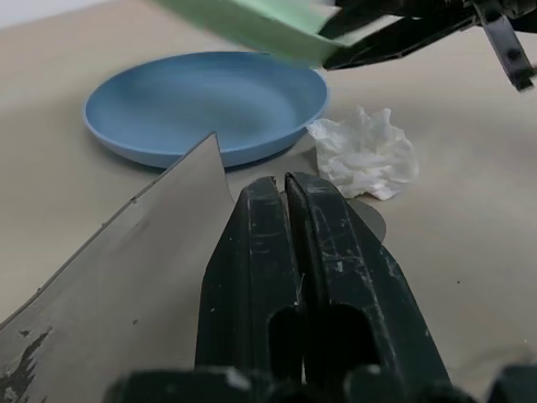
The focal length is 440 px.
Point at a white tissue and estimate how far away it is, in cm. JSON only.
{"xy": [364, 153], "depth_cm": 23.8}
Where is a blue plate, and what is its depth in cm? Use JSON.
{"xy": [149, 112], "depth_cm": 34.4}
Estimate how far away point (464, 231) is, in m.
0.230
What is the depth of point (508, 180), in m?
0.265
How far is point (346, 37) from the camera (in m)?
0.250
